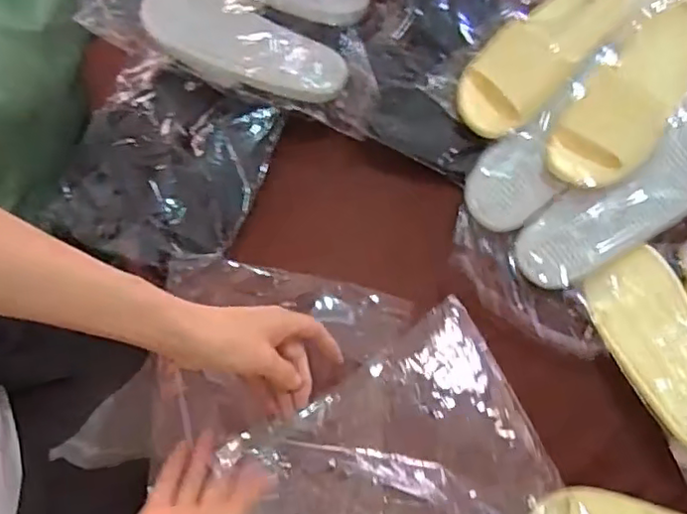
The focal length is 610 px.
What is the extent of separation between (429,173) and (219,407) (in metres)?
0.40

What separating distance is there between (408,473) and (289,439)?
127mm

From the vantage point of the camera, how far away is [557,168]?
28.50 inches

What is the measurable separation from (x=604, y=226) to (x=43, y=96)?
0.78m

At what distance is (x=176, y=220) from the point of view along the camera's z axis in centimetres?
77.0

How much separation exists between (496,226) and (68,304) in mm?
507

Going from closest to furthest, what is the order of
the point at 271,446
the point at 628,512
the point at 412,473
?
1. the point at 271,446
2. the point at 412,473
3. the point at 628,512

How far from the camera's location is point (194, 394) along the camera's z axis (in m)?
0.76

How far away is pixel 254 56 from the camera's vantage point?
2.526 ft

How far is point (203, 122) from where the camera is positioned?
813 millimetres

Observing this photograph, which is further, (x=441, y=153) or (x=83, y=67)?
(x=83, y=67)

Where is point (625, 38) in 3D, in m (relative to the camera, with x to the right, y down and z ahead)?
(0.344, -0.265, 0.735)

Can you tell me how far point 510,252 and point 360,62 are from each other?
1.002ft

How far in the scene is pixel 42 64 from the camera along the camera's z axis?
2.971 feet

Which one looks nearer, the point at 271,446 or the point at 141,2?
the point at 271,446

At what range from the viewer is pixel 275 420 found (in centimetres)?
51.4

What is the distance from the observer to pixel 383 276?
2.678ft

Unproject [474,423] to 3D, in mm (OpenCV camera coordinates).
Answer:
(120, 153, 544)

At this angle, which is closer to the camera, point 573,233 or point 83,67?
point 573,233

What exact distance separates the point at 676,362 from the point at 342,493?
420 millimetres

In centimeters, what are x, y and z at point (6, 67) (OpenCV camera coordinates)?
(-45.3, -25.3, 89.3)

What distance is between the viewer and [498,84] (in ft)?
2.40

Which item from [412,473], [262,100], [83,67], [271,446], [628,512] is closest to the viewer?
[271,446]
